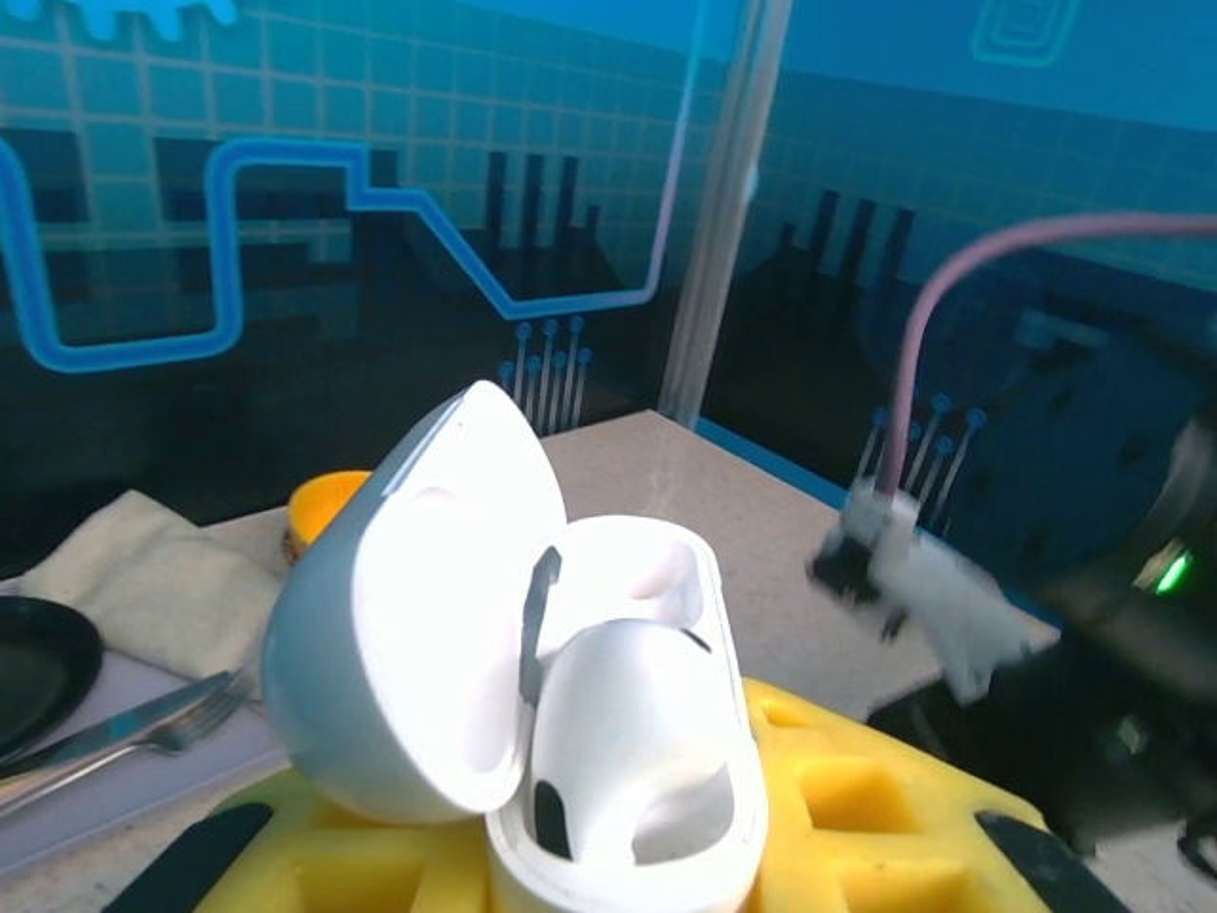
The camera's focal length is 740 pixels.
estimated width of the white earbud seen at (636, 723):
1.4cm
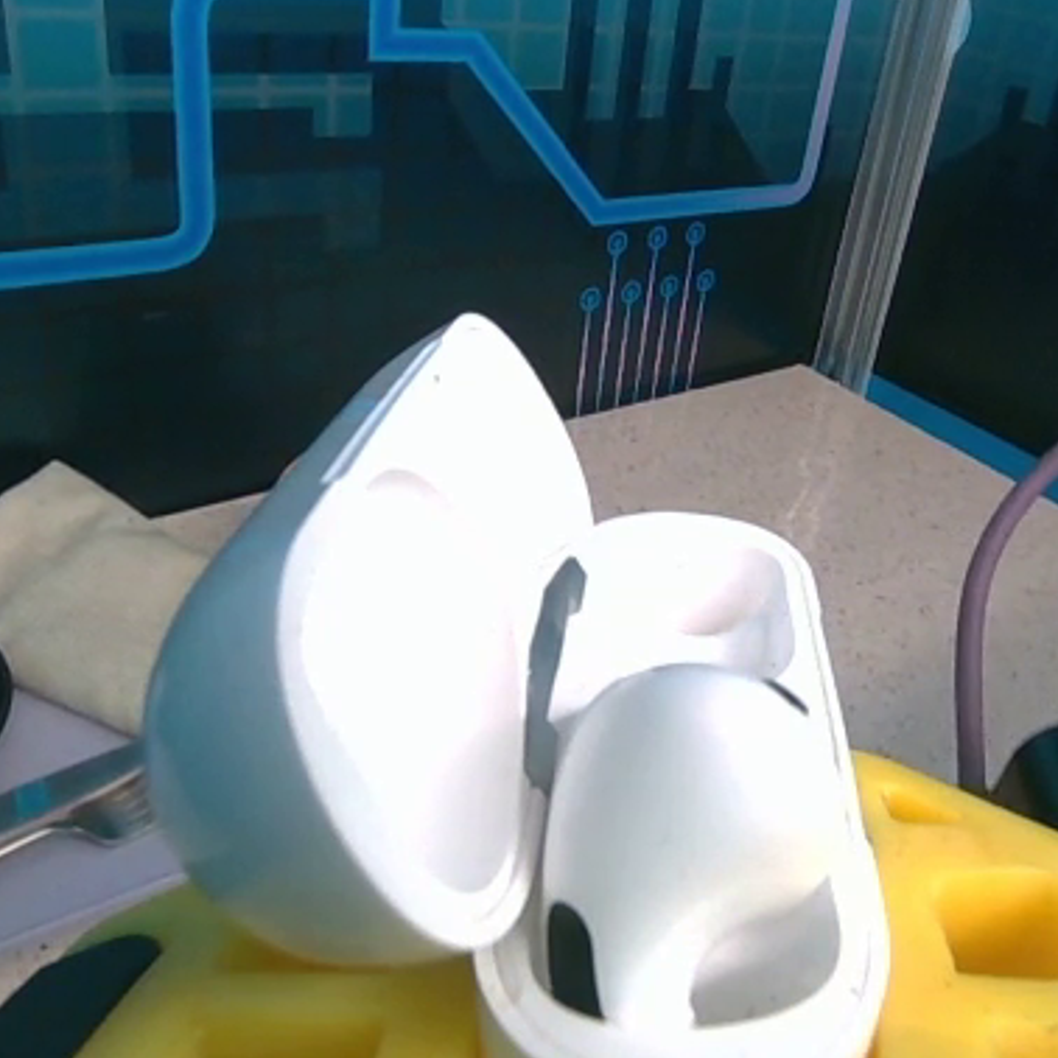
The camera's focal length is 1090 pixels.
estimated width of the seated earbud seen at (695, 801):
1.6cm
